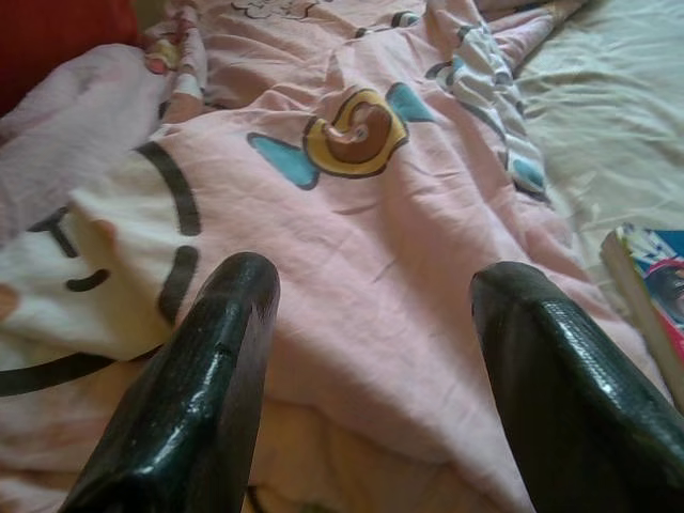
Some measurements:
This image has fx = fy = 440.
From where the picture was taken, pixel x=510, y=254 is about 0.236 meters away.
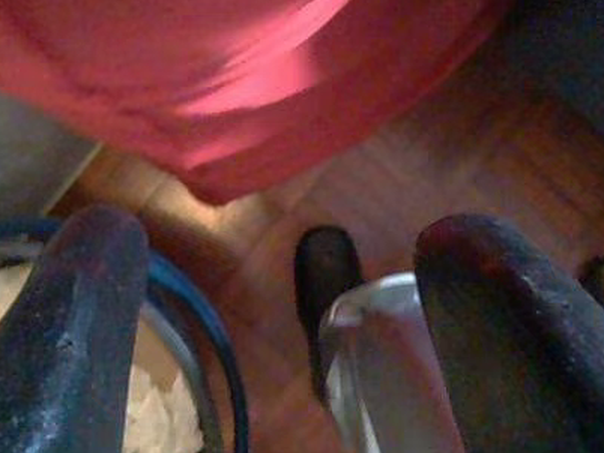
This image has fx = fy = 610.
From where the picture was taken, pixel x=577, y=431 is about 0.065 meters away.
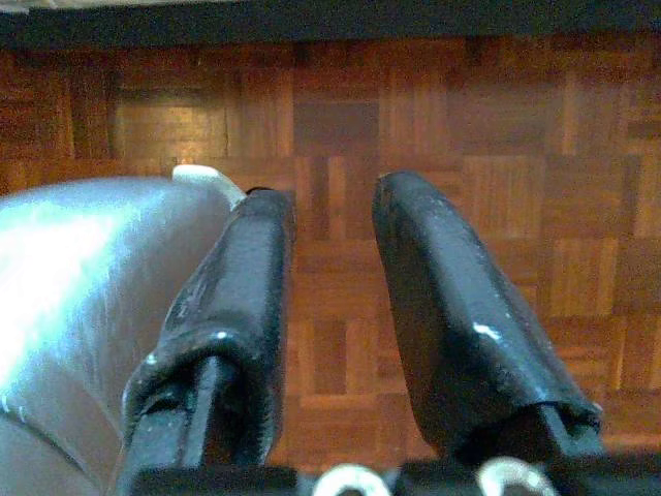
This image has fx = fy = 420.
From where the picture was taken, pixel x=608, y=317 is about 0.731 meters away.
